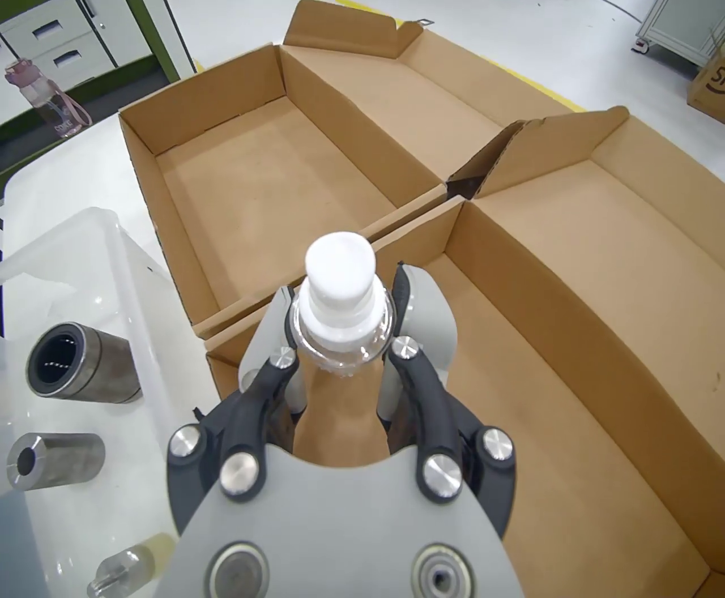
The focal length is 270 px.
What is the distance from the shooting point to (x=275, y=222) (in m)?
0.284

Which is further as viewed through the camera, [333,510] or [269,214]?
[269,214]

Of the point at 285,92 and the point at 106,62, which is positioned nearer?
the point at 285,92

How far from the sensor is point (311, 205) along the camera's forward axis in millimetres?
290

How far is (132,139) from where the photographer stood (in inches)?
11.50

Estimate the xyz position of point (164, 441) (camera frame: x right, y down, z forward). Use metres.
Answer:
(-0.085, 0.071, 0.116)

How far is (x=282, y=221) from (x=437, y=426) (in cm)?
25.9

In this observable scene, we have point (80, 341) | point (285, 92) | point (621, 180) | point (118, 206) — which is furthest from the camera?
point (285, 92)

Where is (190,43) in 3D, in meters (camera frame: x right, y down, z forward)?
(-1.226, -1.801, 1.895)

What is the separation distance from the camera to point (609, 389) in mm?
166

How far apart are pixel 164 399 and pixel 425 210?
0.197 metres

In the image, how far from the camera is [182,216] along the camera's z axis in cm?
29.9

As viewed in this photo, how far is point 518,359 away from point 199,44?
2767mm

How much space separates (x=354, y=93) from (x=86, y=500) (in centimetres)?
43.0

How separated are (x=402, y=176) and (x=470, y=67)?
0.264 meters

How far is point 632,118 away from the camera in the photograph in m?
0.250

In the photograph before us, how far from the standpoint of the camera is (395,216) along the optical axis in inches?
7.71

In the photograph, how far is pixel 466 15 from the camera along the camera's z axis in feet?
5.890

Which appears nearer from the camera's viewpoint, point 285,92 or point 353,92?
point 353,92

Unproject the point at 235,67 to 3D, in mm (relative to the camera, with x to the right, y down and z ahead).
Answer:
(-149, -272, 326)

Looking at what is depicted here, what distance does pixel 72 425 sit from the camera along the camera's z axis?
0.701ft

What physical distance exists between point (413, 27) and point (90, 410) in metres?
0.625

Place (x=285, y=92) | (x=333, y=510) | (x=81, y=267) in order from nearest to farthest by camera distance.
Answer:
(x=333, y=510), (x=81, y=267), (x=285, y=92)
